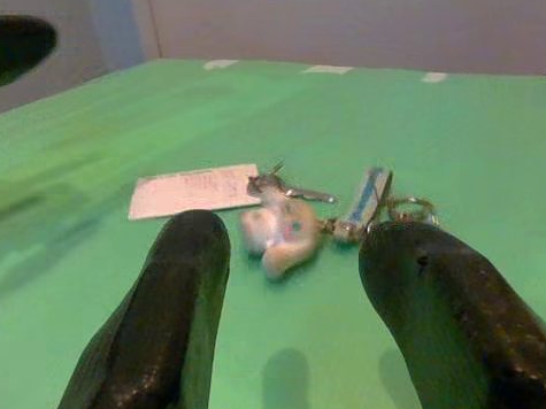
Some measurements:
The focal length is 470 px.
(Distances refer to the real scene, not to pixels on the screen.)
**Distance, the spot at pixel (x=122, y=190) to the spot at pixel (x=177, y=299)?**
About 25.4 cm, straight-line.

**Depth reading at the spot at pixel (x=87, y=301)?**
20.4 cm or so.

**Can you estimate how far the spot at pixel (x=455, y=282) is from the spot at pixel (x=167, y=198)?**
I'd say 23.3 cm.

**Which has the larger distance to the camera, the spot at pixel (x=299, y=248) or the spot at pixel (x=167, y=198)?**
My answer is the spot at pixel (x=167, y=198).

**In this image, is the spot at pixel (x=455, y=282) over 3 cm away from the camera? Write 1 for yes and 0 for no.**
1

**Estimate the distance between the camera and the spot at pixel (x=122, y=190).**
Somewhere near 30.3 cm.

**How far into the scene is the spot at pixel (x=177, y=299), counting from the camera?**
Approximately 6.5 cm.

